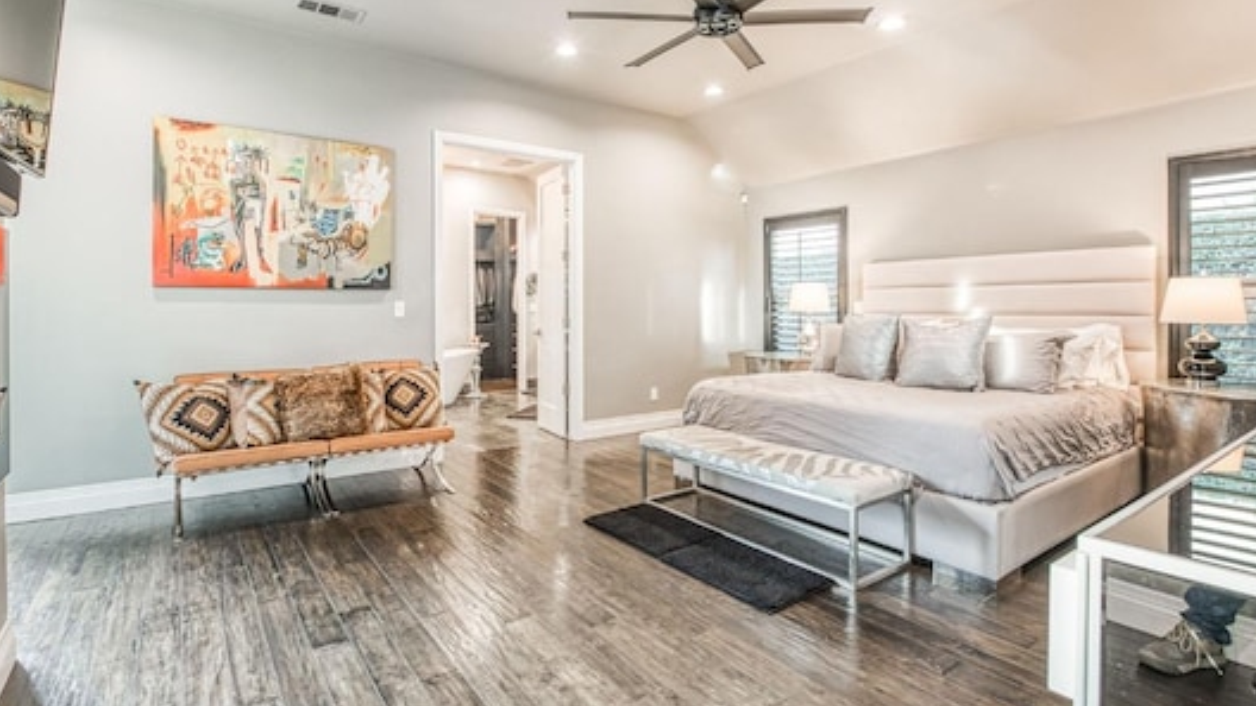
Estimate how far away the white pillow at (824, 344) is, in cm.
470.7
